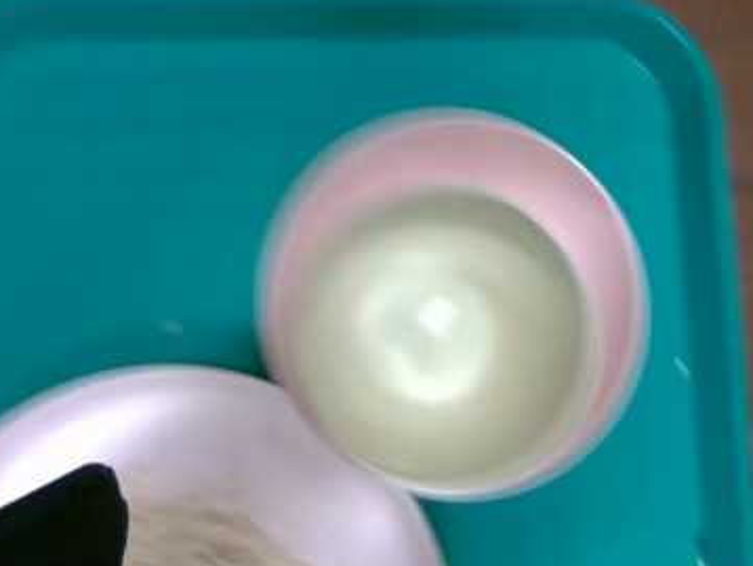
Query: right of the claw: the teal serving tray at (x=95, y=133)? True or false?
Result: false
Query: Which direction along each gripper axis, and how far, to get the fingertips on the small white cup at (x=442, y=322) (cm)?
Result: You'd move 0.4 cm left, 5.6 cm down and 14.1 cm forward.
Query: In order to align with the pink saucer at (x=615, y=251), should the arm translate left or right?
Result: Pretty sure it's right.
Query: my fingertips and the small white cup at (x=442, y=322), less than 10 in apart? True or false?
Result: true
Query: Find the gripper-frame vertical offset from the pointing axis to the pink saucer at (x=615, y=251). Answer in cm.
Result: In the gripper's frame, the vertical correction needed to align with the pink saucer at (x=615, y=251) is 2.2 cm down.
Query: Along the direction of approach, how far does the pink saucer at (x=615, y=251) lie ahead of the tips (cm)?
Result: 13.0 cm.
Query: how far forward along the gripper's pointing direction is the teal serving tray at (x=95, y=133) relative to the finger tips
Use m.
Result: Roughly 0.179 m.
